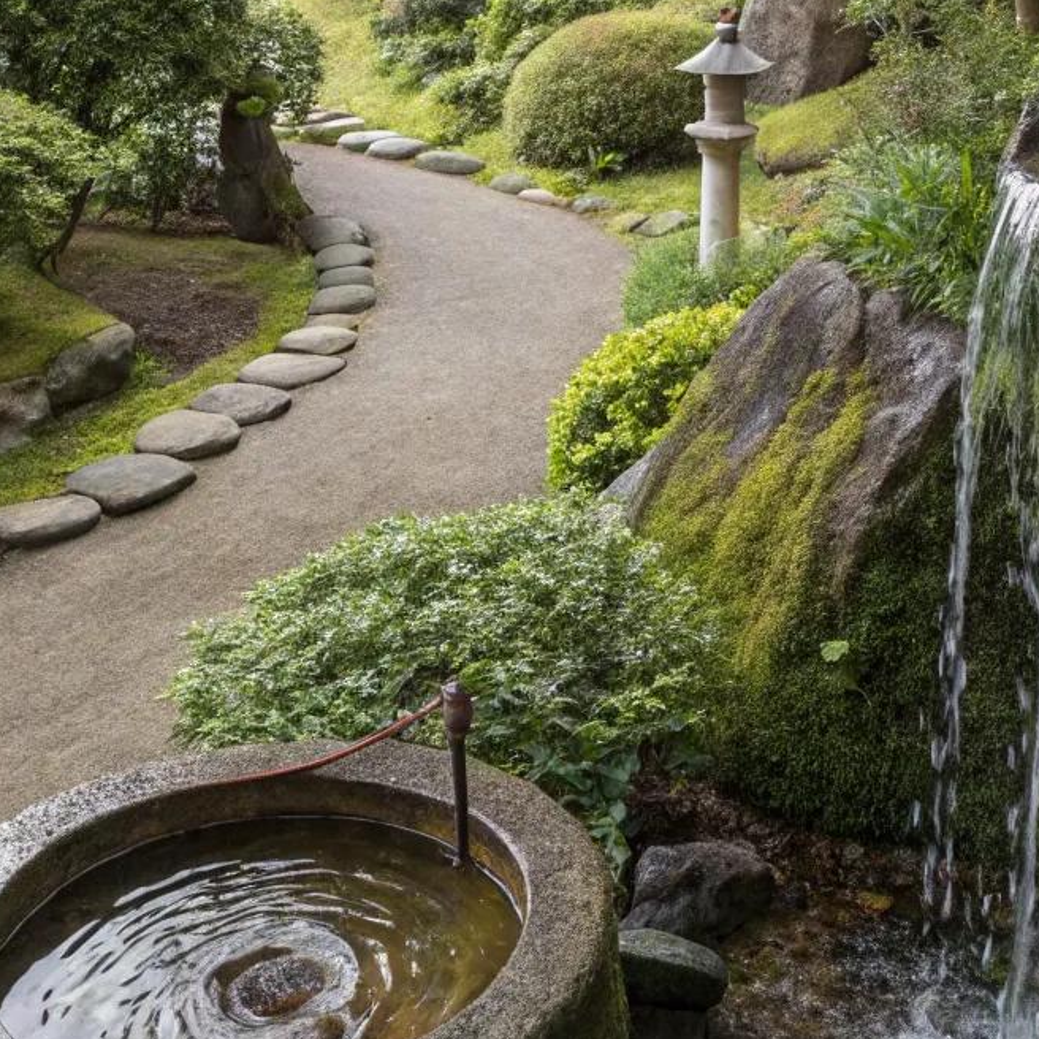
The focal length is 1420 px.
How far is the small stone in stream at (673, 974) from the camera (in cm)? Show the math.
Edges: (621, 969), (726, 969)
Physical span ≈ 27.9 cm
Apparent span = 726 - 621 = 105 px
Distance = focal length × physical span / apparent span = 1420 × 27.9 / 105 = 377.3 cm
